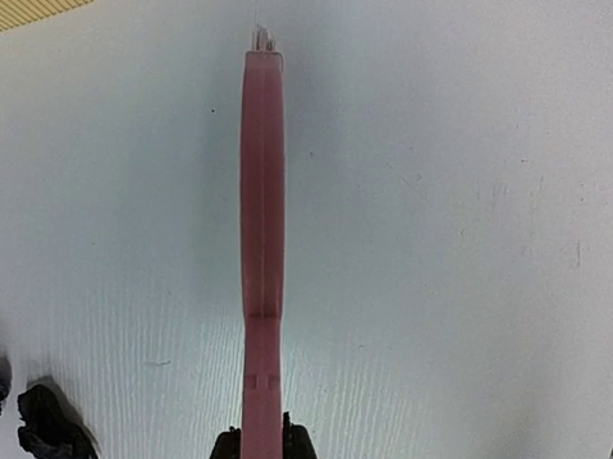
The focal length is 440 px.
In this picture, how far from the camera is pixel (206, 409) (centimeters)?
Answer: around 26.3 centimeters
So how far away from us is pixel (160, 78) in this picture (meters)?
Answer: around 0.260 meters
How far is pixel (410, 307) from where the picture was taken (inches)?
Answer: around 10.8 inches
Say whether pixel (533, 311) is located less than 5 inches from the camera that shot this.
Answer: no
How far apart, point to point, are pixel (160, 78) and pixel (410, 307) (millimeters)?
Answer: around 217 millimeters
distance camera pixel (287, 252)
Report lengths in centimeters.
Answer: around 26.7 centimeters
